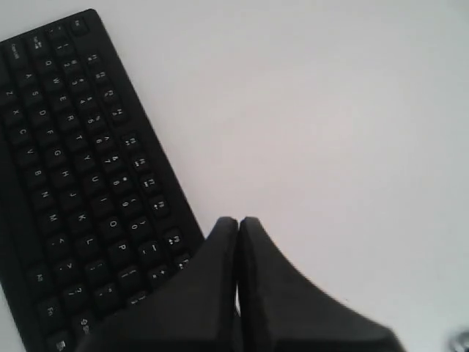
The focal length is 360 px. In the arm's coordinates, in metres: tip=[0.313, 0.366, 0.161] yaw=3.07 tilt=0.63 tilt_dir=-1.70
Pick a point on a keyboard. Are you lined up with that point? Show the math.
Keyboard: at (98, 224)
Going straight down, the gripper lands at: (222, 262)
Offset right in the image ≈ -0.092 m
Offset up in the image ≈ 0.025 m
Image right, in the arm's axes = (cos(yaw), sin(yaw)) = (cos(3.07), sin(3.07)) = (-0.997, 0.072)
Image up, in the arm's axes = (-sin(yaw), cos(yaw)) = (-0.072, -0.997)
Move = offset right · image right + offset up · image up = -0.092 · (-0.997, 0.072) + 0.025 · (-0.072, -0.997) = (0.090, -0.032) m
New position = tip + move = (0.313, 0.366) + (0.090, -0.032) = (0.403, 0.334) m
Length of the move = √(0.090² + (-0.032)²) = 0.096 m
Lined up (within 0.02 m)? 0.096 ≥ 0.02, so no
